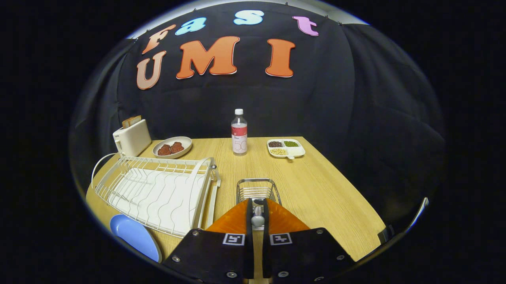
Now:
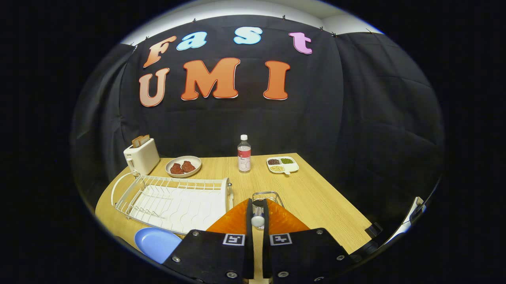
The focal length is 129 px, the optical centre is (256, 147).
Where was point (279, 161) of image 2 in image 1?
[282, 144]
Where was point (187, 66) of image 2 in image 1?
[184, 47]
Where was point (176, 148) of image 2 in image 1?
[170, 129]
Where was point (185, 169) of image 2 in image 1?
[174, 150]
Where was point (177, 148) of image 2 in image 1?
[170, 130]
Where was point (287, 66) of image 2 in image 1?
[292, 44]
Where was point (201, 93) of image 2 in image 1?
[197, 71]
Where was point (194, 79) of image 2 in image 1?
[190, 58]
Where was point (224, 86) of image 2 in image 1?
[222, 62]
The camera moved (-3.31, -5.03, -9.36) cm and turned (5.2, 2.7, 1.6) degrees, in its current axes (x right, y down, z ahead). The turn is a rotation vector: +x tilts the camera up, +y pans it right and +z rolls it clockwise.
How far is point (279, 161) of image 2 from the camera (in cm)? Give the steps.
In image 1: (282, 144)
Lens distortion: small
Without the rotation = (282, 144) rotated by (-5.2, -2.7, -1.6) degrees = (276, 155)
Shift in y = 155 - 161 = -6 px, too small to triangulate
Estimated depth ≈ 63.8 cm
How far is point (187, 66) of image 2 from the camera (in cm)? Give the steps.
In image 1: (184, 47)
Lens distortion: too large to triangulate
Estimated depth ≈ 53.1 cm
